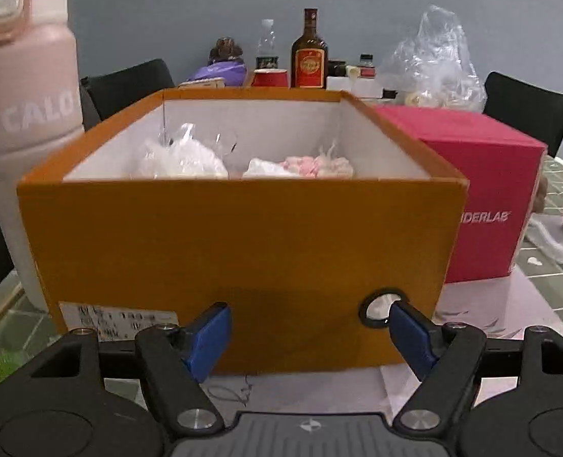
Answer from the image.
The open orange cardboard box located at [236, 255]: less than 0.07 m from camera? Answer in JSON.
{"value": false}

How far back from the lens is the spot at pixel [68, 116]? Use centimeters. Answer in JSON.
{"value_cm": 20.8}

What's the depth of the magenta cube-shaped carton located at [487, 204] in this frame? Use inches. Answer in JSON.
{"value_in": 9.8}

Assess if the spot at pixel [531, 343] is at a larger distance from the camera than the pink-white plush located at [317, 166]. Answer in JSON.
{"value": false}

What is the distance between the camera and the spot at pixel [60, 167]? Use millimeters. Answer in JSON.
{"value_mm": 186}

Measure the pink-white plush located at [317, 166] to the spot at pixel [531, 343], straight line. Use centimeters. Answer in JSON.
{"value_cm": 31.3}

